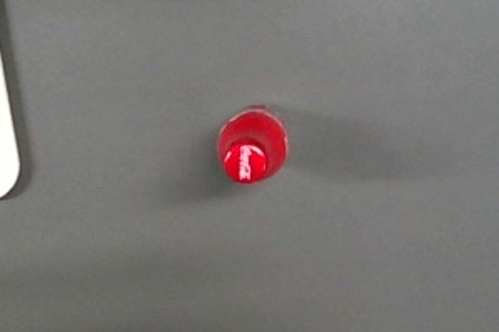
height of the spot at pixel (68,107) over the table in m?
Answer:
approximately 0.000 meters
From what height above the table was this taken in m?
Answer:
approximately 0.576 meters
